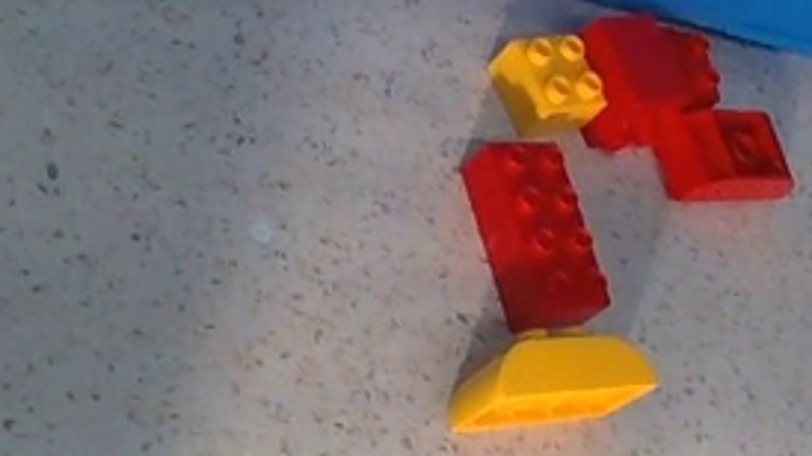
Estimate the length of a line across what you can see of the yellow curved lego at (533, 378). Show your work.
Real span ≈ 6.4 cm
Edge pixels: (459, 387), (650, 366)
Span in pixels = √((650 - 459)² + (387 - 366)²) = 192 px
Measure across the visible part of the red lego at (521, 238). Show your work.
Real span ≈ 3.5 cm
Edge pixels: (487, 249), (581, 220)
Span in pixels = √((581 - 487)² + (249 - 220)²) = 98 px
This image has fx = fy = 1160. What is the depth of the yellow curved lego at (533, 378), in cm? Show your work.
Depth = focal length × real span / span in pixels = 1160 × 6.4 / 192 = 38.7 cm
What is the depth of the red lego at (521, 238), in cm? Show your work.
Depth = focal length × real span / span in pixels = 1160 × 3.5 / 98 = 41.4 cm
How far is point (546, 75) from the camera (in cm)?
42.3
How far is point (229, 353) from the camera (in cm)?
33.9
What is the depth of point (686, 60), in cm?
46.3
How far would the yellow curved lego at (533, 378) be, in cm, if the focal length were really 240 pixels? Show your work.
Depth = focal length × real span / span in pixels = 240 × 6.4 / 192 = 8.0 cm
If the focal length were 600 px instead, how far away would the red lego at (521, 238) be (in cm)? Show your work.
Depth = focal length × real span / span in pixels = 600 × 3.5 / 98 = 21.4 cm
